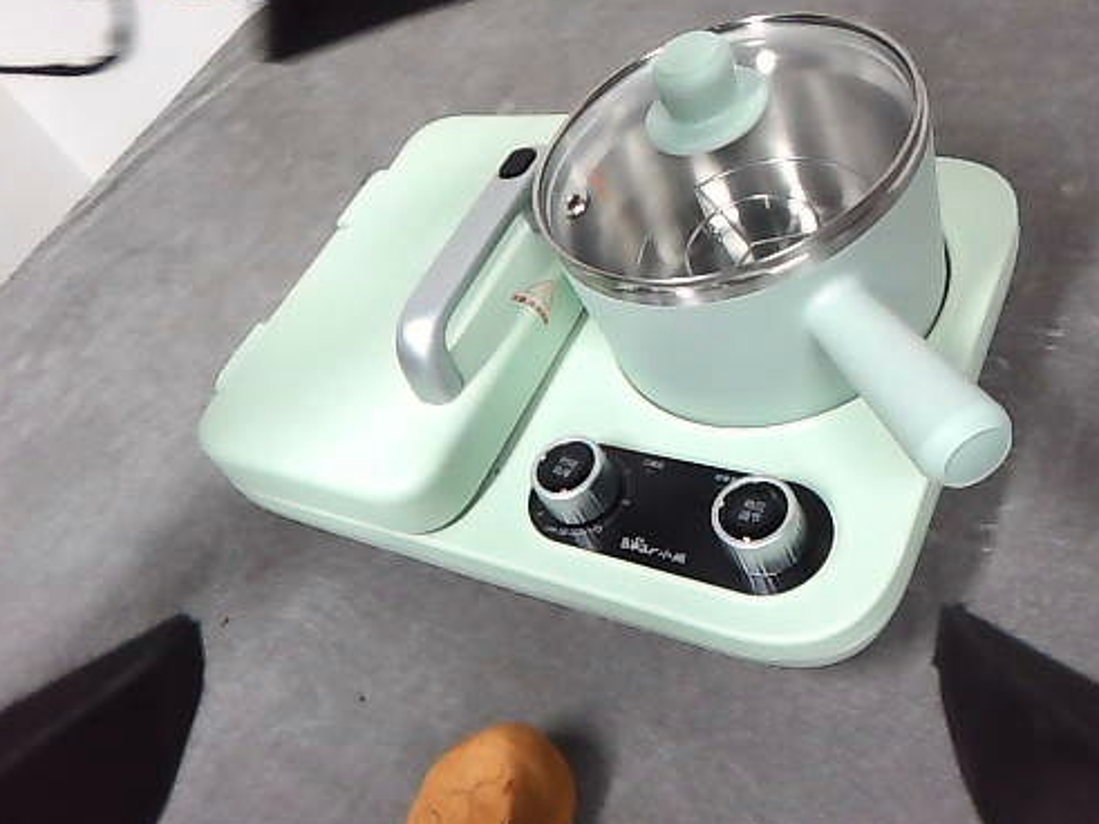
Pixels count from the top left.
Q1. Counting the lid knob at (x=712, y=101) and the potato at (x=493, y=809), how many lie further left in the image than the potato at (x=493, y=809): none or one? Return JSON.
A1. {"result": "none"}

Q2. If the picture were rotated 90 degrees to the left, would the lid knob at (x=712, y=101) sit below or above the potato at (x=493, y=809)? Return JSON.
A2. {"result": "above"}

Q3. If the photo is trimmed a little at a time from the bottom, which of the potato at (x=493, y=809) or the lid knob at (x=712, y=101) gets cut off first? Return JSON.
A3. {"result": "the potato"}

